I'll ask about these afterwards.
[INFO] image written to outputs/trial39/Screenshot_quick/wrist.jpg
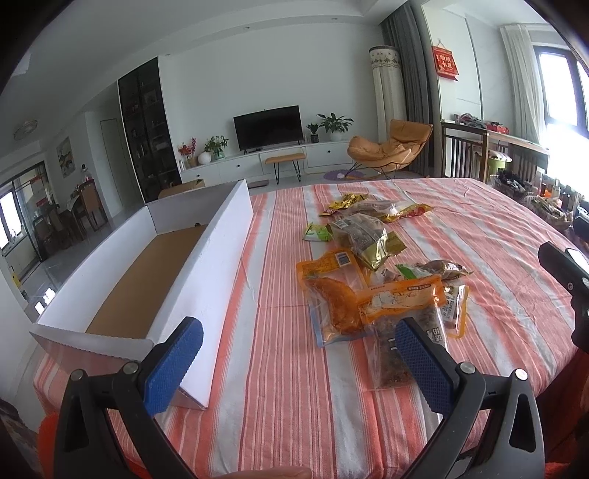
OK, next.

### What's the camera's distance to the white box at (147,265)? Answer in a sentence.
The range from the camera to the white box at (147,265) is 44 cm.

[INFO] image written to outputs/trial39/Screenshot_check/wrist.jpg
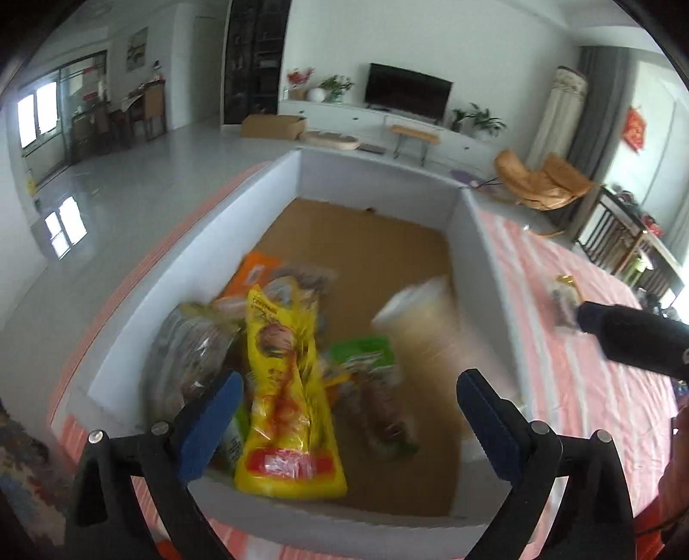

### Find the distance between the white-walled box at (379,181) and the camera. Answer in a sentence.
The camera sees the white-walled box at (379,181) at a depth of 43 cm.

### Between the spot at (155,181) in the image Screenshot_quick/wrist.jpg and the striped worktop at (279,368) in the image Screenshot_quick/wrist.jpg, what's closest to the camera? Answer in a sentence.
Out of the spot at (155,181) in the image Screenshot_quick/wrist.jpg and the striped worktop at (279,368) in the image Screenshot_quick/wrist.jpg, closest to the camera is the striped worktop at (279,368) in the image Screenshot_quick/wrist.jpg.

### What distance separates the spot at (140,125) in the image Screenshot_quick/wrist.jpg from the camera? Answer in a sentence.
Measured from the camera, the spot at (140,125) in the image Screenshot_quick/wrist.jpg is 231 cm away.

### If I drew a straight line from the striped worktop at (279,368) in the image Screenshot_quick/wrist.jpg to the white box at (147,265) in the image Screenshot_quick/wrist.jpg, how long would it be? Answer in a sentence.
As the crow flies, the striped worktop at (279,368) in the image Screenshot_quick/wrist.jpg to the white box at (147,265) in the image Screenshot_quick/wrist.jpg is 41 cm.

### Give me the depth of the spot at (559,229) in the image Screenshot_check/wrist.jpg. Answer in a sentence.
From where the picture was taken, the spot at (559,229) in the image Screenshot_check/wrist.jpg is about 197 cm away.

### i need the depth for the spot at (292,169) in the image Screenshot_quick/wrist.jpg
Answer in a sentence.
The distance from the camera to the spot at (292,169) in the image Screenshot_quick/wrist.jpg is 271 cm.

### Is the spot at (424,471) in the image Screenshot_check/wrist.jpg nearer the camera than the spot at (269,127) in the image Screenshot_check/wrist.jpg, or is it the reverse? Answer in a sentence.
Of the spot at (424,471) in the image Screenshot_check/wrist.jpg and the spot at (269,127) in the image Screenshot_check/wrist.jpg, the one in front from the camera's view is the spot at (424,471) in the image Screenshot_check/wrist.jpg.

